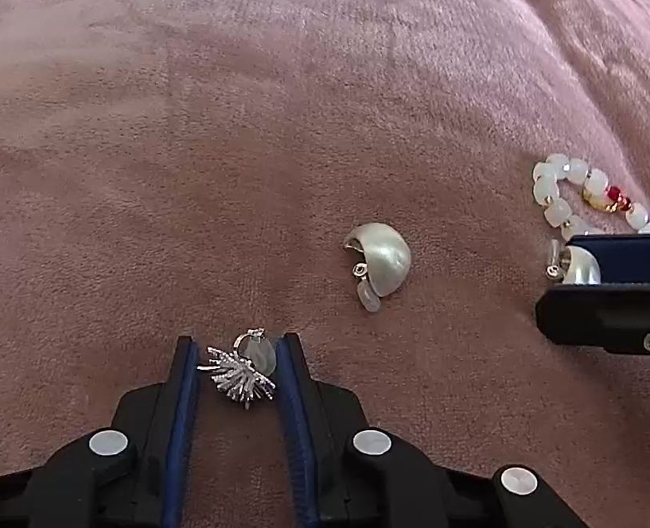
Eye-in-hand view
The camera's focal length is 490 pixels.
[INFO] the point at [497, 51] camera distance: 24 cm.
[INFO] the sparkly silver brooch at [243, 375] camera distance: 12 cm.
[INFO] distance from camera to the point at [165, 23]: 22 cm.
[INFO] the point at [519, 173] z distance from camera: 18 cm.
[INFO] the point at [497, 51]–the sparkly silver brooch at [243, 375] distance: 22 cm.
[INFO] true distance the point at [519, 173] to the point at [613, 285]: 7 cm.
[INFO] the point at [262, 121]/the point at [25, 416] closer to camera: The point at [25, 416].
